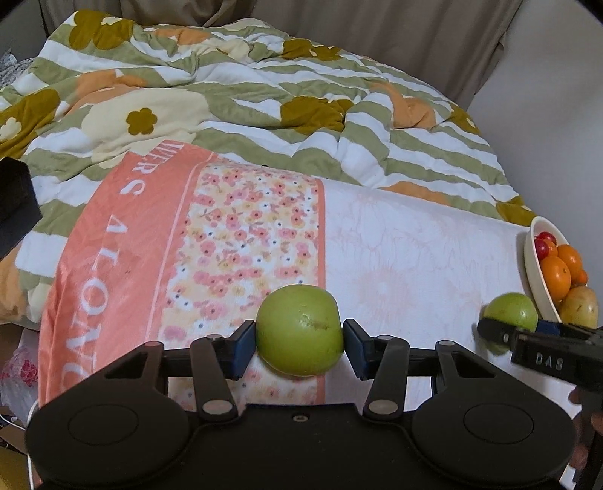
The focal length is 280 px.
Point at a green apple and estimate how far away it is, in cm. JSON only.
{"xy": [298, 325], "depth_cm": 13.4}
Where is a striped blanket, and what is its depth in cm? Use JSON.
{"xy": [244, 91], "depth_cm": 57.2}
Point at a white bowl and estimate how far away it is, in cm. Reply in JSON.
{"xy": [539, 225], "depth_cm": 29.8}
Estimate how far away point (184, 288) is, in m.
0.176
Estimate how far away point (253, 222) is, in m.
0.211
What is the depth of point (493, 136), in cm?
92.4
